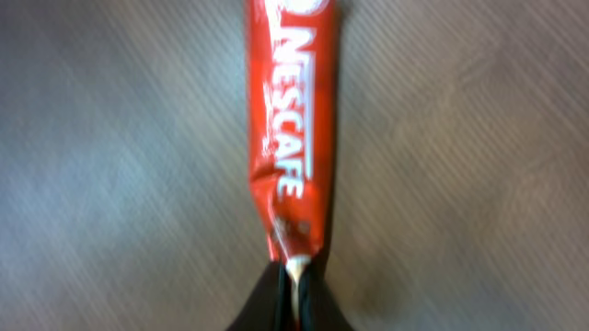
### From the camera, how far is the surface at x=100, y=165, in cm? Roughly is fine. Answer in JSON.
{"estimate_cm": 11}

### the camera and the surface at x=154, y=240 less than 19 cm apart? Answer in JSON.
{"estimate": true}

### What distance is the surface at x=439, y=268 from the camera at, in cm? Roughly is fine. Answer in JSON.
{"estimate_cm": 9}

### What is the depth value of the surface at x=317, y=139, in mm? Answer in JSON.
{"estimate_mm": 88}

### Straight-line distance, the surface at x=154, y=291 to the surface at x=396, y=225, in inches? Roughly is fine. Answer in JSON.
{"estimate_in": 3}

